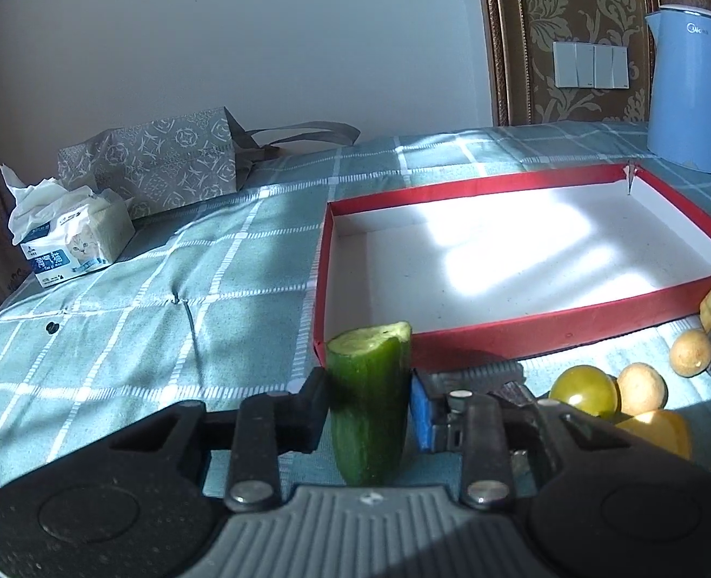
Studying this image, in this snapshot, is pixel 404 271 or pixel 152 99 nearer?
pixel 404 271

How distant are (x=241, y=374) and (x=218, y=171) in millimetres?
342

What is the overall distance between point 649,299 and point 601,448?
0.166 m

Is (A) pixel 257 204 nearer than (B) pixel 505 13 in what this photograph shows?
Yes

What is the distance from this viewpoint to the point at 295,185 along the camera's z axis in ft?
1.596

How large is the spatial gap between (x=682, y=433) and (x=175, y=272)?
40.9cm

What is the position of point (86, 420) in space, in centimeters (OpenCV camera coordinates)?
(-19.0, 9.3, 22.6)

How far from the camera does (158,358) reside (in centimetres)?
26.9

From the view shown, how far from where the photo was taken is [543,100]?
63.1cm

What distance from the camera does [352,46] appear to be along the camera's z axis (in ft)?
2.124

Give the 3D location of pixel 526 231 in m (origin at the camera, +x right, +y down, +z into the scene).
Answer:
(0.144, -0.048, 0.315)

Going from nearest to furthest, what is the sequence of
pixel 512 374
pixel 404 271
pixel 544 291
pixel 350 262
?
pixel 512 374, pixel 544 291, pixel 404 271, pixel 350 262

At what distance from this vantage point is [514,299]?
25.4 cm

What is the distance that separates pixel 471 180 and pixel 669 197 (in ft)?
0.637

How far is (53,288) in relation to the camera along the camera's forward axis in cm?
40.8

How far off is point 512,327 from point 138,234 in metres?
0.477

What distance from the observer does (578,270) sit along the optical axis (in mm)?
265

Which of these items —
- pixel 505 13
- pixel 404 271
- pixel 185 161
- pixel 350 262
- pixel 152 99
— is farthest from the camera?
pixel 152 99

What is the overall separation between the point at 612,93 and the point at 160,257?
82.9 cm

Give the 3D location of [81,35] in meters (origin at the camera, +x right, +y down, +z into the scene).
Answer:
(-0.614, -0.549, 0.598)

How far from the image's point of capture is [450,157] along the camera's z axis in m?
0.506

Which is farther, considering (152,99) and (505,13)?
(152,99)

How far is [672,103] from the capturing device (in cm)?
37.6
